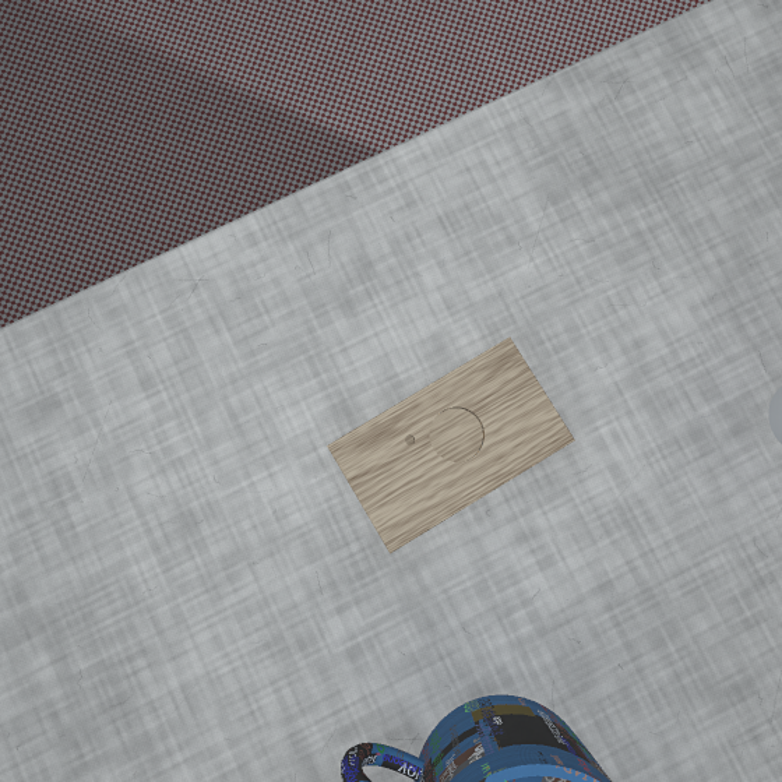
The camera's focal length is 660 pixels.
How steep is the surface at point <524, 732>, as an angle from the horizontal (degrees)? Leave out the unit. 89
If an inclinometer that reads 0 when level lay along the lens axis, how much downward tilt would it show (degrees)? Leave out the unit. 83
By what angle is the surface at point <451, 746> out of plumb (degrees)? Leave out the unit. 1
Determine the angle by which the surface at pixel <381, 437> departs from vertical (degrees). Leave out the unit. 90
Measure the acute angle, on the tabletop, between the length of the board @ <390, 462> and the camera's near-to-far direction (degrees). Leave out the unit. 58
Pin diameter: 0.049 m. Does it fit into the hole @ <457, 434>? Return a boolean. False
